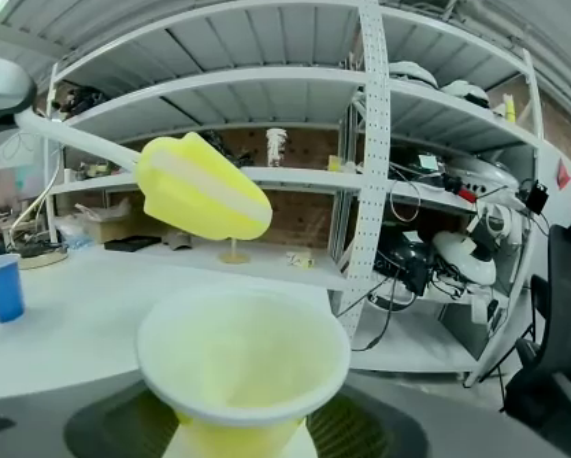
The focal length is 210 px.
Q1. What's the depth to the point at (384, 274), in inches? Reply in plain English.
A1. The distance between the lens and the point at (384, 274) is 36.1 in.

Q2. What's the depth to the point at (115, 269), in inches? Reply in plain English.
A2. The distance between the lens and the point at (115, 269) is 12.6 in.

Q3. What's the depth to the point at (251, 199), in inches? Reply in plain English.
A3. The distance between the lens and the point at (251, 199) is 5.2 in.

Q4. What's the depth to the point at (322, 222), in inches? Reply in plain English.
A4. The distance between the lens and the point at (322, 222) is 58.8 in.

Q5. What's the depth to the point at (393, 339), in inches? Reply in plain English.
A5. The distance between the lens and the point at (393, 339) is 44.1 in.

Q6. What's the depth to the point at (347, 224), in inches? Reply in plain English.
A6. The distance between the lens and the point at (347, 224) is 54.7 in.

